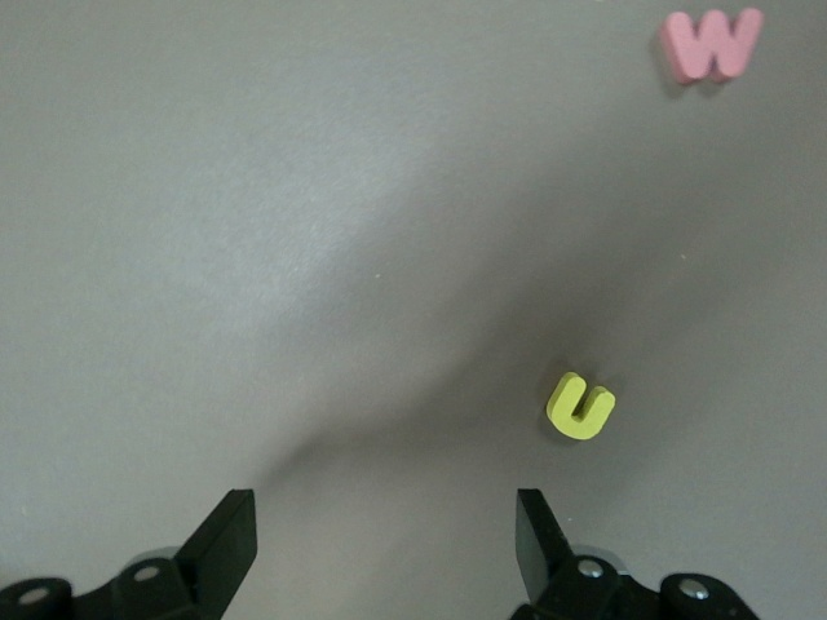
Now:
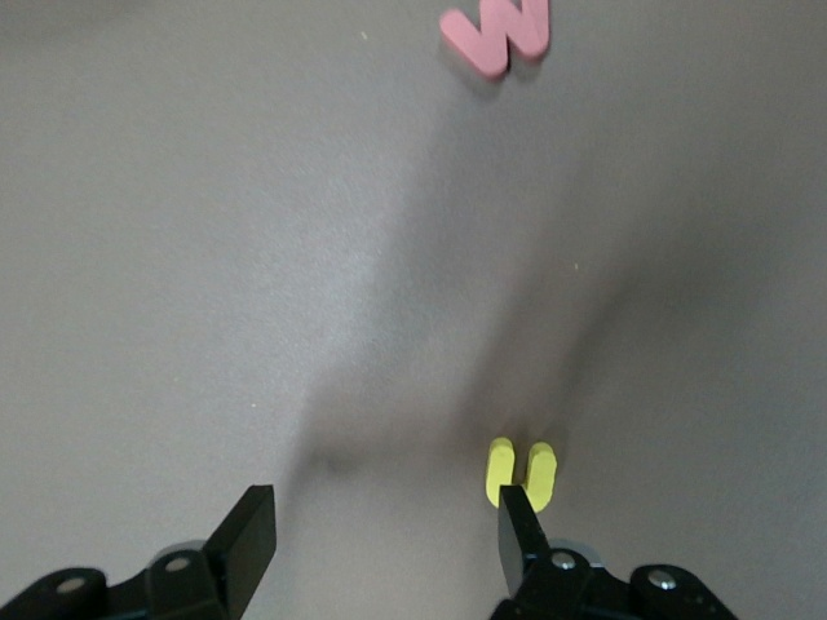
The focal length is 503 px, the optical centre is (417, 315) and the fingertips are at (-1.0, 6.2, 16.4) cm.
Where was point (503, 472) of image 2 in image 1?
[572, 398]
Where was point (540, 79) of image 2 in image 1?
[719, 97]
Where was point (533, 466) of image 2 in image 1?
[595, 402]
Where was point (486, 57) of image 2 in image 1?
[692, 63]
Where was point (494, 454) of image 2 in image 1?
[569, 383]
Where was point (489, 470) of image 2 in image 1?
[561, 394]
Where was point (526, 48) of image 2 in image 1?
[724, 68]
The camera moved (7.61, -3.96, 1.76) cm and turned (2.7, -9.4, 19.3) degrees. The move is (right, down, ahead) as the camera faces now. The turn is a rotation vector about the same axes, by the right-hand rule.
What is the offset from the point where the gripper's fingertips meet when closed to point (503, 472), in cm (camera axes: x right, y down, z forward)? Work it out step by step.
In image 1: (572, 398)
Lens distortion: small
Corrected for the turn = (572, 398) rotated by (-2.7, 9.4, -19.3) degrees = (693, 354)
Shift in x = 693 − 503 = 190 px
Pixels from centre = 693 − 417 = 276 px
Depth = (focal length × move right − pixels from centre × move ahead) ÷ shift = (503 × 7.61 − 276 × 1.76) ÷ 190 = (3827.83 − 485.76) ÷ 190 = 3342.07 ÷ 190 = 17.6 cm
Right of the camera = (x − centre x) × depth ÷ focal length = (503 − 417) × 17.6 ÷ 503 = 3.0 cm
Down from the camera = (y − centre y) × depth ÷ focal length = (472 − 315) × 17.6 ÷ 503 = 5.5 cm
From the fingertips = (right, down, depth) − fingertips = (3.0, 5.5, 17.6) − (-1.0, 6.2, 16.4) = (4.0, -0.7, 1.2) cm
Between the fingers? maybe
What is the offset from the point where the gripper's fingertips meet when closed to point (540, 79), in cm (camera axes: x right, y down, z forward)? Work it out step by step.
In image 1: (719, 97)
Lens distortion: small
Corrected for the turn = (719, 97) rotated by (-2.7, 9.4, -19.3) degrees = (735, -5)
Shift in x = 735 − 540 = 195 px
Pixels from centre = 735 − 417 = 318 px
Depth = (focal length × move right − pixels from centre × move ahead) ÷ shift = (503 × 7.61 − 318 × 1.76) ÷ 195 = (3827.83 − 559.68) ÷ 195 = 3268.15 ÷ 195 = 16.8 cm
Right of the camera = (x − centre x) × depth ÷ focal length = (540 − 417) × 16.8 ÷ 503 = 4.1 cm
Down from the camera = (y − centre y) × depth ÷ focal length = (79 − 315) × 16.8 ÷ 503 = -7.9 cm
From the fingertips = (right, down, depth) − fingertips = (4.1, -7.9, 16.8) − (-1.0, 6.2, 16.4) = (5.1, -14.1, 0.4) cm
Between the fingers? no
